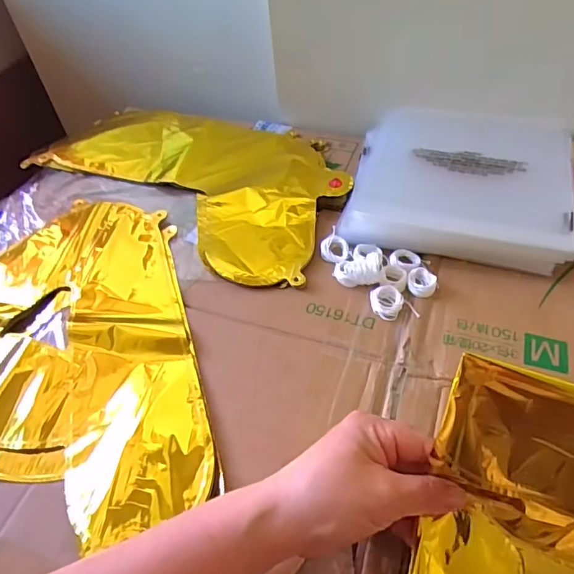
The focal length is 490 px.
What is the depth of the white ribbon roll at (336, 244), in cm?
48.5
